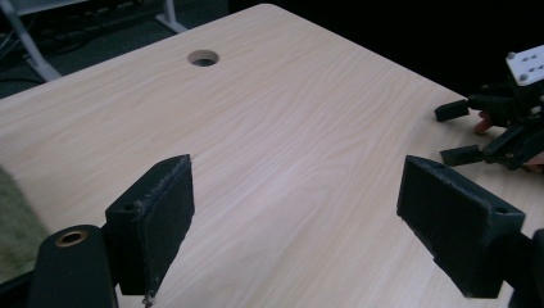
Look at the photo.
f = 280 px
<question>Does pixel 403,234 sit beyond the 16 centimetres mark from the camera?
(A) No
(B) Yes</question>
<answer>(B) Yes</answer>
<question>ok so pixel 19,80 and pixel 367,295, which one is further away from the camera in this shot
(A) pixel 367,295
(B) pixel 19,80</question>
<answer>(B) pixel 19,80</answer>
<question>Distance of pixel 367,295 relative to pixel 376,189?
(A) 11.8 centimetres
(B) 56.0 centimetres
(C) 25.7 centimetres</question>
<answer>(A) 11.8 centimetres</answer>
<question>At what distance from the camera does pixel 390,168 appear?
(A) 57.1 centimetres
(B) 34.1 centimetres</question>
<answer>(B) 34.1 centimetres</answer>
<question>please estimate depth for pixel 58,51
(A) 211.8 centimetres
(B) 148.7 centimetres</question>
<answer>(B) 148.7 centimetres</answer>
